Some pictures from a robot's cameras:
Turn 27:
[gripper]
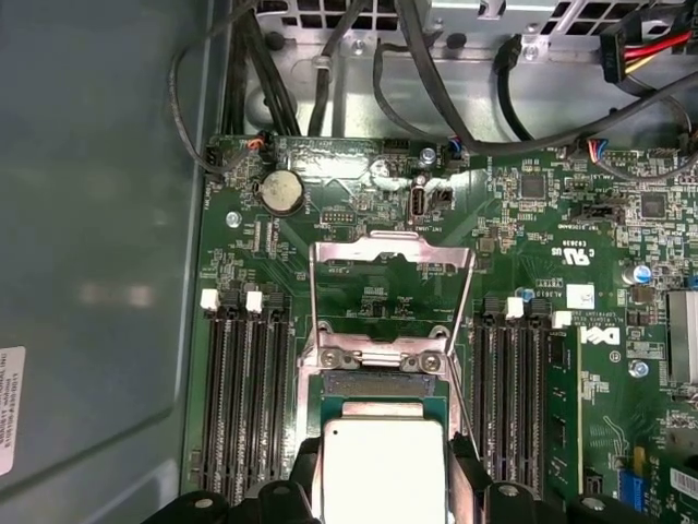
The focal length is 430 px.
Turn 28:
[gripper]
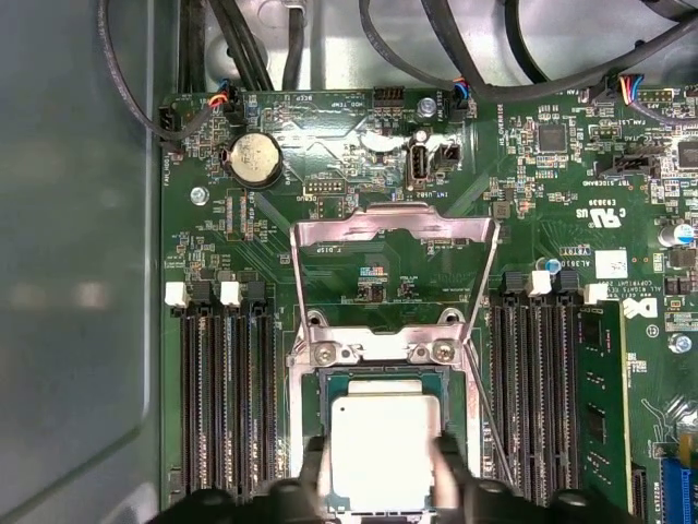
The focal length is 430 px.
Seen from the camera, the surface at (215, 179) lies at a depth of eighteen centimetres.
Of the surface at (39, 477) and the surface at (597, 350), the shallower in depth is the surface at (39, 477).
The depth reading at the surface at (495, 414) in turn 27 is twenty centimetres.
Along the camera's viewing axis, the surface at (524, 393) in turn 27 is twenty centimetres out.
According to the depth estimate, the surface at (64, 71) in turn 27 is twelve centimetres from the camera.
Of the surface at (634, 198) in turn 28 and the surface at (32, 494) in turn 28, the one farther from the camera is the surface at (634, 198) in turn 28.
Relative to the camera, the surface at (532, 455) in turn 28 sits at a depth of seventeen centimetres.
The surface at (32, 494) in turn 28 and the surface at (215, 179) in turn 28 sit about twelve centimetres from each other.
